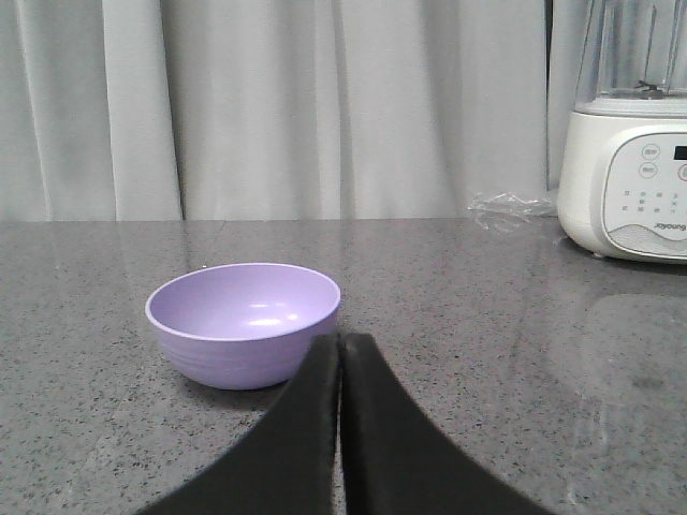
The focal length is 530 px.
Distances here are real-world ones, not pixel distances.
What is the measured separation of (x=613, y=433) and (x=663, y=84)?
463 millimetres

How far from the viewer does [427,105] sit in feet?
2.53

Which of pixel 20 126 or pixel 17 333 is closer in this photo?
pixel 17 333

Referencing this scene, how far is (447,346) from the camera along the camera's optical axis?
0.43 metres

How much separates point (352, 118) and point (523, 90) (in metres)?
0.25

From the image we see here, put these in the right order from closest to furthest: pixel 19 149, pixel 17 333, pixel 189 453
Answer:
pixel 189 453 → pixel 17 333 → pixel 19 149

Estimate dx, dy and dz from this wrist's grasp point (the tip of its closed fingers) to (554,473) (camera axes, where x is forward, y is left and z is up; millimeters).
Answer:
(172, -114, -96)

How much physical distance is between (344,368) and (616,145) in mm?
557

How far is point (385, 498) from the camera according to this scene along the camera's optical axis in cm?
6.1

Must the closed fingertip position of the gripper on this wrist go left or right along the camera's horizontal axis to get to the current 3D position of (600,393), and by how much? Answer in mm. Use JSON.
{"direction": "right", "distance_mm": 175}

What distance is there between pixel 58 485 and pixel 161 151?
21.79 inches

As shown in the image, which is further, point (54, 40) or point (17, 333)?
point (54, 40)

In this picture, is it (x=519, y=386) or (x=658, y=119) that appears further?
(x=658, y=119)

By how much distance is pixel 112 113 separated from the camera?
29.36 inches

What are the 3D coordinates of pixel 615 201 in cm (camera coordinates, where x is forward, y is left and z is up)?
(57.3, -29.0, 4.3)

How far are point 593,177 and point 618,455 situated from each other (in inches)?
14.29

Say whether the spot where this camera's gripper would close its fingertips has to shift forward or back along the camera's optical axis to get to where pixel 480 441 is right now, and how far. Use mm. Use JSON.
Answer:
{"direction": "forward", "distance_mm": 197}

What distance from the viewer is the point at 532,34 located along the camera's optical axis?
758 mm

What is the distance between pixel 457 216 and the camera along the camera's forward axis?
826 millimetres

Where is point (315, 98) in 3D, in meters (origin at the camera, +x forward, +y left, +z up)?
(0.777, 0.040, 0.208)

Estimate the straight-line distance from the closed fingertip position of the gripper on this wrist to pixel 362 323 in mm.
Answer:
347

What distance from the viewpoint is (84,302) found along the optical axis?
510 mm

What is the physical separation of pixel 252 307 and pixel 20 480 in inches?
7.39

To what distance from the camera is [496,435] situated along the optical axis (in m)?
0.32

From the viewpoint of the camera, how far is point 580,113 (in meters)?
0.62

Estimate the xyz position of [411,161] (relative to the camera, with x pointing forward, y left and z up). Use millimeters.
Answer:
(800, -103, 120)

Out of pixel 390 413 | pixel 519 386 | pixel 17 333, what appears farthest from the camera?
pixel 17 333
